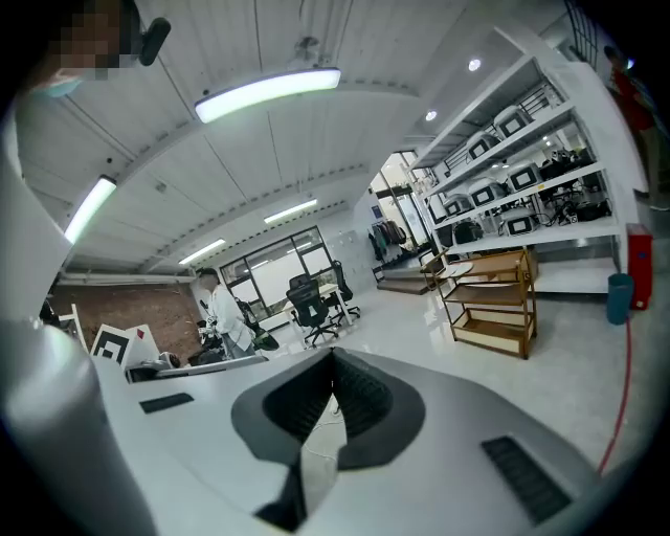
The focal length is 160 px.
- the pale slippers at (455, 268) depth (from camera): 1.0 meters
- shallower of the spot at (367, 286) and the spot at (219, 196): the spot at (219, 196)
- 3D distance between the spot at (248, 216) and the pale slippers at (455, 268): 3.8 meters
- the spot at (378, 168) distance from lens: 3.0 meters
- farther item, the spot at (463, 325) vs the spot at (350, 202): the spot at (350, 202)
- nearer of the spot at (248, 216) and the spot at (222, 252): the spot at (248, 216)
